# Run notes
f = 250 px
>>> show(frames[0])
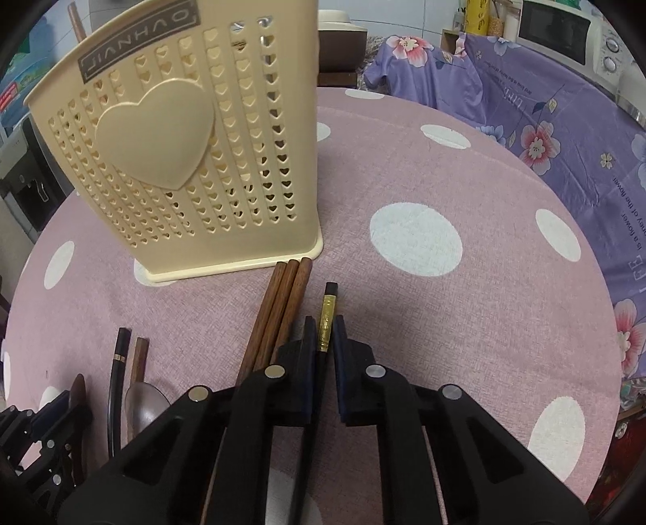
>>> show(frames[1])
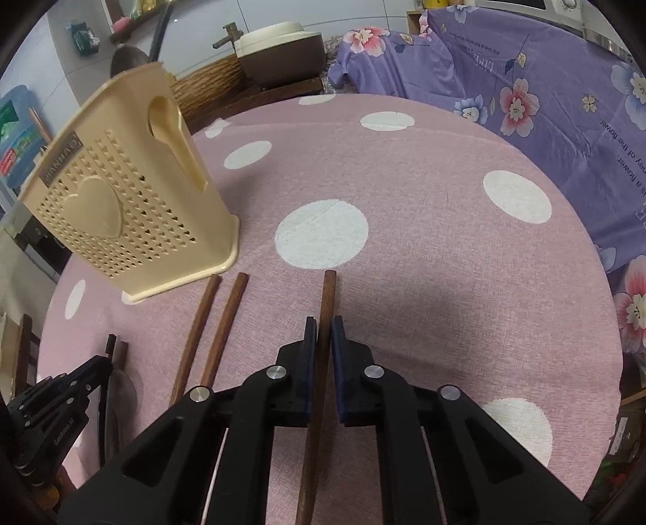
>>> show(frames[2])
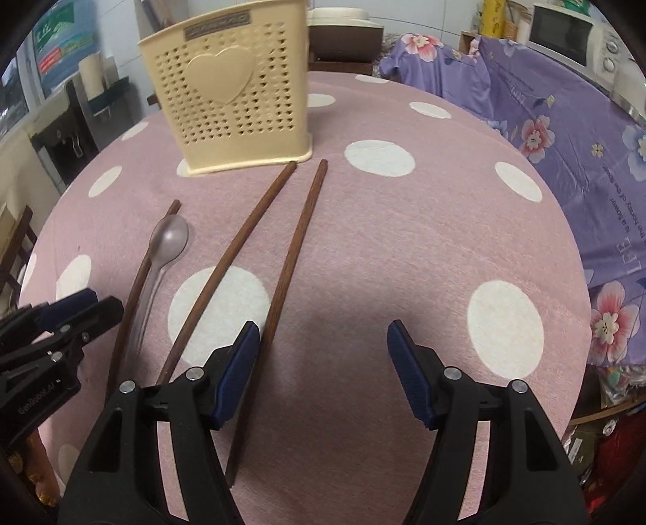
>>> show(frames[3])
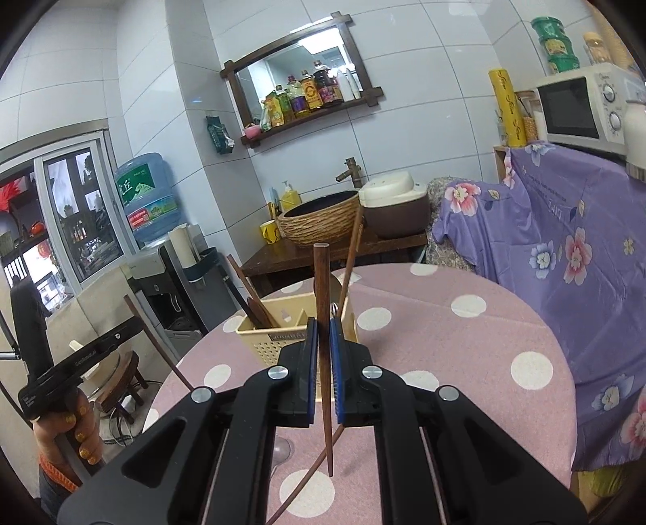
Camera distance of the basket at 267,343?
28.7cm
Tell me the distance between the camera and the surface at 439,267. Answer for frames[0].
15.0cm
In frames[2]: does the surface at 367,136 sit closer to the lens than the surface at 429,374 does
nope
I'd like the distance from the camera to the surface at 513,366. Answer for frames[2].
10.8cm
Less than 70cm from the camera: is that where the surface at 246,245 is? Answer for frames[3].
nope
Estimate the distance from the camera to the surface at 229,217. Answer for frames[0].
11.8cm
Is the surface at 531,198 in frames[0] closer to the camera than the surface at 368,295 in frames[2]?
nope
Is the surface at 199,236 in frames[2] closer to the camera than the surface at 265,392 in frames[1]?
nope
